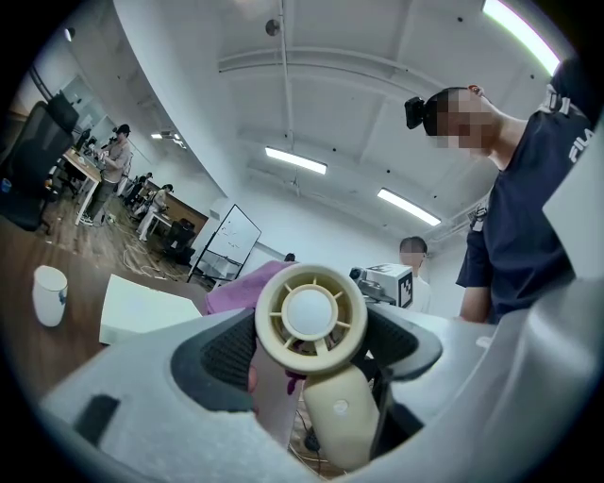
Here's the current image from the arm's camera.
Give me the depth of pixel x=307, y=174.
3.20m
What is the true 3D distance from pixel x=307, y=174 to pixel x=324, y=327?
3.50m
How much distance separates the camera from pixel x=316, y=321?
0.07m
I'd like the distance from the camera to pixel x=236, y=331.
0.06m
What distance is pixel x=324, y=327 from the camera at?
0.07m
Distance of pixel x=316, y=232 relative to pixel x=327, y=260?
0.74m
